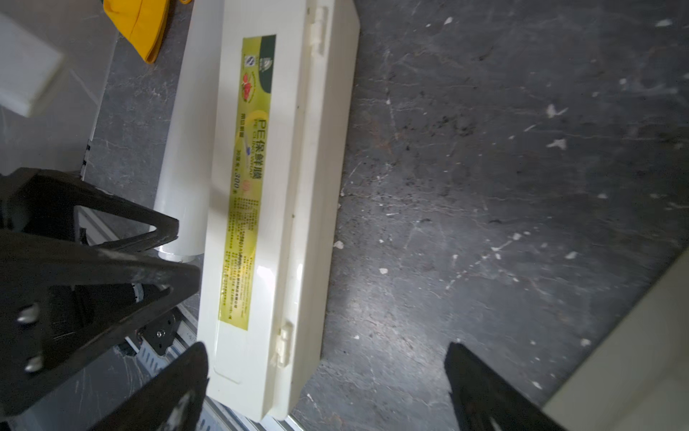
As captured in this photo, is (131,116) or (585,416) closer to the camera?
(585,416)

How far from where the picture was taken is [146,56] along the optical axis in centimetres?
34.6

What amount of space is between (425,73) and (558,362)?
25.1 cm

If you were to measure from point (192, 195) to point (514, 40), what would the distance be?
1.101 feet

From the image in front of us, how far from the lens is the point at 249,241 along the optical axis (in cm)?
18.8

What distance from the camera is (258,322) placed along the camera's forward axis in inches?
7.36

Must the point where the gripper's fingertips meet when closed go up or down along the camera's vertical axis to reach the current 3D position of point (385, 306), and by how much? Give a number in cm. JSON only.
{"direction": "down", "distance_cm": 3.3}

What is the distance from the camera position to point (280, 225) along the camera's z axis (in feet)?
0.59

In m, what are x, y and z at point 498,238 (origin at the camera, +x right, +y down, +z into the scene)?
(0.139, 0.018, 0.204)

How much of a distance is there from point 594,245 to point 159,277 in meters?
0.29

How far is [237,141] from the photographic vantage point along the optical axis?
190 millimetres

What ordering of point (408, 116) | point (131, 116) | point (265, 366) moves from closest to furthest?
point (265, 366) → point (408, 116) → point (131, 116)

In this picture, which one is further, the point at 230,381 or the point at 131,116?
the point at 131,116

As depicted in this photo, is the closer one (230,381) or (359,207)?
(230,381)

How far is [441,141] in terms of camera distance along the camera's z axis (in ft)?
0.72

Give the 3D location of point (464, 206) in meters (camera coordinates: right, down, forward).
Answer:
(0.115, -0.008, 0.213)

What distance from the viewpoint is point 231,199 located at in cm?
19.3

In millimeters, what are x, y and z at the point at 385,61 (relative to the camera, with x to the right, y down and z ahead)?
(49, -140, 236)

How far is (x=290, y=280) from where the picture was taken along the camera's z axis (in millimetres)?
190

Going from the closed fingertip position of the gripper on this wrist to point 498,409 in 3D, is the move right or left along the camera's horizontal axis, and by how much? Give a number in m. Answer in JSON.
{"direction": "right", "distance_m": 0.045}

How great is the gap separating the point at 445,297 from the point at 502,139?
0.14 m

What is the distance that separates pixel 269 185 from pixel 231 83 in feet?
0.28

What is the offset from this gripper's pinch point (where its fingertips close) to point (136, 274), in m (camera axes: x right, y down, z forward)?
(-0.098, -0.024, 0.023)

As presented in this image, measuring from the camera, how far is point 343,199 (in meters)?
0.25

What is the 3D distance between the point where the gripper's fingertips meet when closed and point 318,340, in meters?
0.17

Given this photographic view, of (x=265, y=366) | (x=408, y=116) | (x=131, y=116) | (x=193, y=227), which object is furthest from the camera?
(x=131, y=116)

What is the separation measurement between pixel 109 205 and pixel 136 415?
0.16 meters
